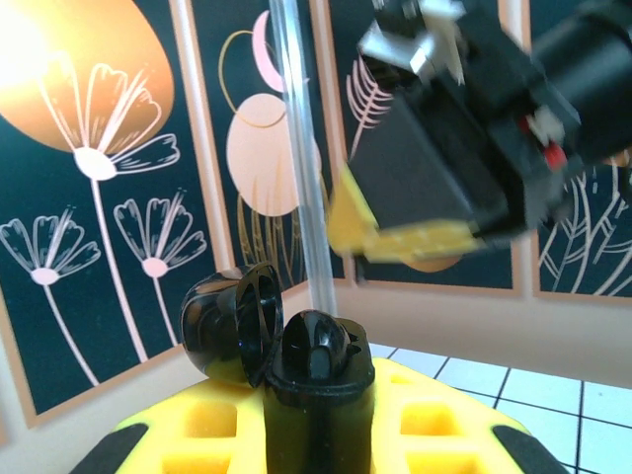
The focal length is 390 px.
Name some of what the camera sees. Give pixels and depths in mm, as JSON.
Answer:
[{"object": "black case", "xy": [296, 346], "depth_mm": 70}]

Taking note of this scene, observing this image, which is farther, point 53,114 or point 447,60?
point 53,114

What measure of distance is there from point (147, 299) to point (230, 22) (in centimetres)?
52.3

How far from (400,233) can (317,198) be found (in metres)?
0.730

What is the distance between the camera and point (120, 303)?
559 millimetres

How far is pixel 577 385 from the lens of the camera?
1.871 ft

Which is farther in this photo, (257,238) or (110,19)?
(257,238)

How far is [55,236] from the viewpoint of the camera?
0.492 m

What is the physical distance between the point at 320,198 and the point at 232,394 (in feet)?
2.684

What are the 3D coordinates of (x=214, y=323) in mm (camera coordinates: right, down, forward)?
(-17, 15, 69)

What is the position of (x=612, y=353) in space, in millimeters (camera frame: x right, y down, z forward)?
(474, 181, 613)

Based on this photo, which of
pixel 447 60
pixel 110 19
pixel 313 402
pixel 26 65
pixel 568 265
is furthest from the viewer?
pixel 568 265

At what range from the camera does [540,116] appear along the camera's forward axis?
0.122 metres

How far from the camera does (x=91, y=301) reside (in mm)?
527

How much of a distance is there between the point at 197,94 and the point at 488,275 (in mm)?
605

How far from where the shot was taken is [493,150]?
14.3 cm

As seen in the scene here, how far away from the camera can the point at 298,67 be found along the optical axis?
0.829m

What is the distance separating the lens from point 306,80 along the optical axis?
2.758ft
